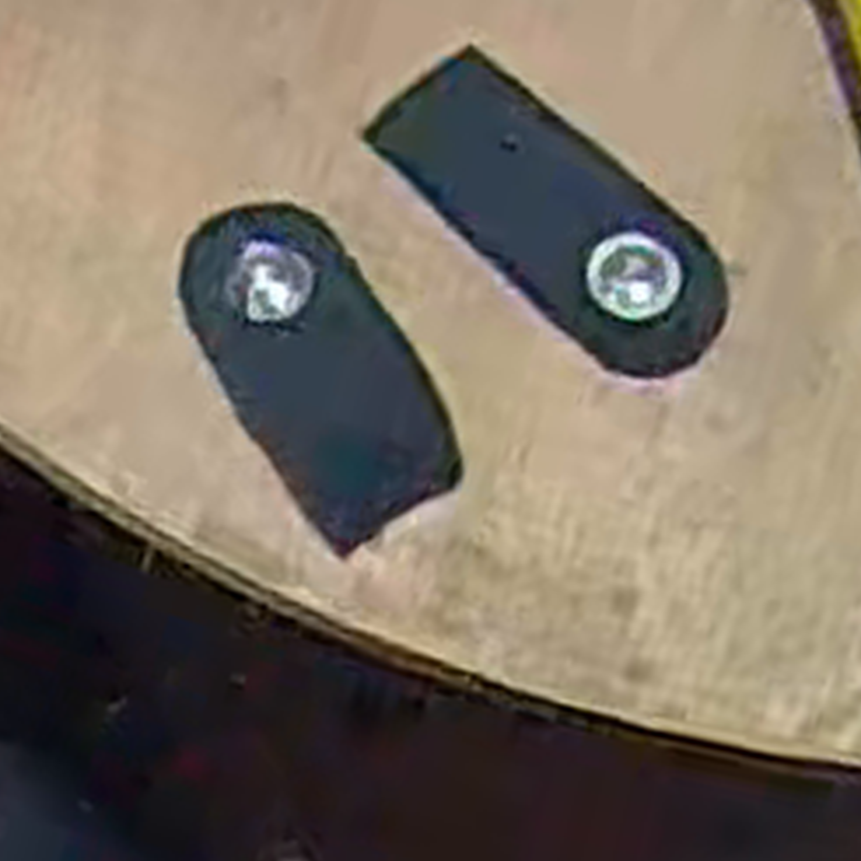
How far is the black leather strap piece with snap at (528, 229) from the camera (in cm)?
39.5
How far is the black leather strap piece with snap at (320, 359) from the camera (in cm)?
38.9
